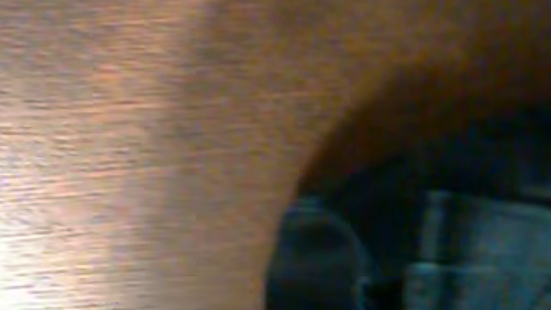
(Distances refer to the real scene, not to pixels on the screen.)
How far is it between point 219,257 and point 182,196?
0.94 inches

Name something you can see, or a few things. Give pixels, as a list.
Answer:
- jeans (518, 299)

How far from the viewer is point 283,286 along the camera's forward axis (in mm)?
159

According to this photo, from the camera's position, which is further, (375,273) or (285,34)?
(375,273)

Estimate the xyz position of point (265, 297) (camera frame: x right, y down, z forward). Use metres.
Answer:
(-0.003, 0.045, 0.164)

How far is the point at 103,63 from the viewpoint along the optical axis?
0.410 feet

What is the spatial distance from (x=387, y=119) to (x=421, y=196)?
22 mm

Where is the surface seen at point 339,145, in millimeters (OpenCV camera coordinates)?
(16, -3, 143)

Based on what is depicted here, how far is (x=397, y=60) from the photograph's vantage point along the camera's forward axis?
0.440 ft

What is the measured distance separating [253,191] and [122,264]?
0.151 feet

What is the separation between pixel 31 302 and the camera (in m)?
0.156

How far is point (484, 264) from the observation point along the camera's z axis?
0.151m

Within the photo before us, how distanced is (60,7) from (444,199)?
0.108 m

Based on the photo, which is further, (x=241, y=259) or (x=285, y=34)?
(x=241, y=259)

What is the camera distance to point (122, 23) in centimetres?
12.1

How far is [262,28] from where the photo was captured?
0.126m

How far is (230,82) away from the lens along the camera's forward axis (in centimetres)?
13.2
